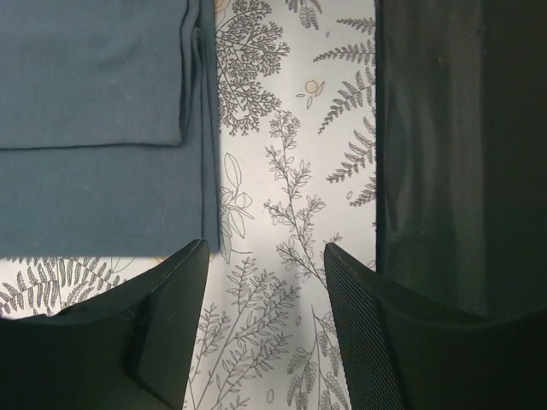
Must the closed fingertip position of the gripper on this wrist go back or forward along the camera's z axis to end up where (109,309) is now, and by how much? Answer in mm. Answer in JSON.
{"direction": "back", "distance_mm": 75}

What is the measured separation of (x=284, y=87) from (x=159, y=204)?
100 mm

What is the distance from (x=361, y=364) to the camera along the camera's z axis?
0.089m

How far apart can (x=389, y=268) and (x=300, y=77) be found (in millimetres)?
125

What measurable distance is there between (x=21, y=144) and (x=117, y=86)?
0.065 metres

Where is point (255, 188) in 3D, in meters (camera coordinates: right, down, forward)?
(-0.007, -0.012, 0.197)

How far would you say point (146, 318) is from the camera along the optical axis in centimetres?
7.8

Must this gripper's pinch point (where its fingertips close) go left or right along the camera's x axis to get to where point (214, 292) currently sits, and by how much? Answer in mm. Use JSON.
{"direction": "left", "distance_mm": 29}

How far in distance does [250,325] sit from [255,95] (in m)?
0.135

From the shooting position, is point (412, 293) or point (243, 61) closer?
point (412, 293)

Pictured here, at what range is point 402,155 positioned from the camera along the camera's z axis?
200 millimetres

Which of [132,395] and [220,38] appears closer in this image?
[132,395]

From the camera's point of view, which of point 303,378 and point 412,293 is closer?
point 412,293

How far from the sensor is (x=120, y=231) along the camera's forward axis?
0.633ft

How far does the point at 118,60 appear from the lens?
0.193 metres

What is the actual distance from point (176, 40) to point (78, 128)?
7.6 cm

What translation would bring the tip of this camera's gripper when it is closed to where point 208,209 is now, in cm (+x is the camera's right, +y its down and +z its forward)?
(-3.2, -1.7, 4.2)

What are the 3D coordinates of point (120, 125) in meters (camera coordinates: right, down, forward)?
(-0.084, -0.048, 0.191)

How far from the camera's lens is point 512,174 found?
0.203 metres

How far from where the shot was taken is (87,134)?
0.632 ft

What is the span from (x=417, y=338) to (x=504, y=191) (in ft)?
0.631

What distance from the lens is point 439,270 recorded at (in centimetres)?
20.0

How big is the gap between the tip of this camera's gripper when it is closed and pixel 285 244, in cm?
4.9

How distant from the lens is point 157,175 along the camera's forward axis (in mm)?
193

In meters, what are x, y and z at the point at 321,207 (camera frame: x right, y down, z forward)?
(0.032, -0.001, 0.198)
